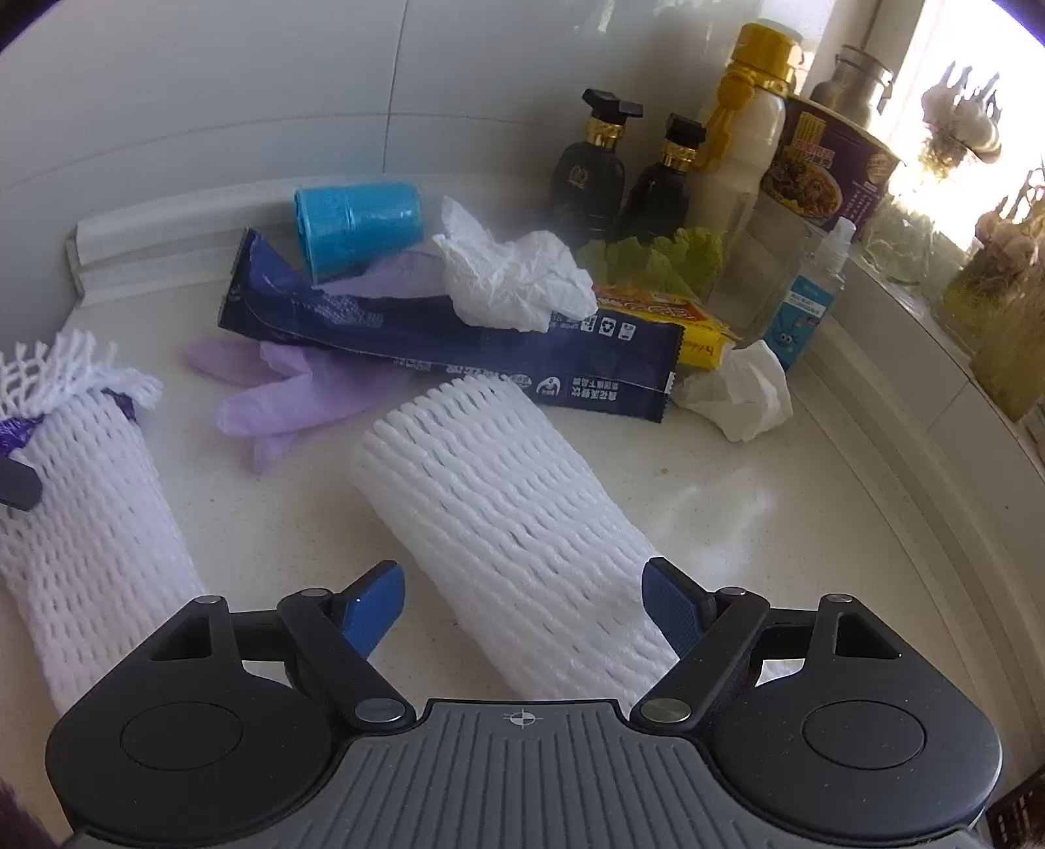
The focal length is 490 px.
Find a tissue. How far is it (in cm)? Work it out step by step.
Location: (513, 284)
Endpoints: (443, 255), (596, 308)
Size in pixels = √((596 - 443)² + (308 - 255)²) = 162 px
Physical size ≈ 7.1 cm
Depth = focal length · physical size / size in pixels = 490 · 7.1 / 162 = 21.5 cm
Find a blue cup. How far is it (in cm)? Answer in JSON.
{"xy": [346, 225], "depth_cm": 25.5}
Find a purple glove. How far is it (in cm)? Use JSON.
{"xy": [299, 390], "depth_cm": 20.0}
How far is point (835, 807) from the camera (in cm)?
3.3
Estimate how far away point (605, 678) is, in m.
0.135
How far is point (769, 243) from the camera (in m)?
0.339
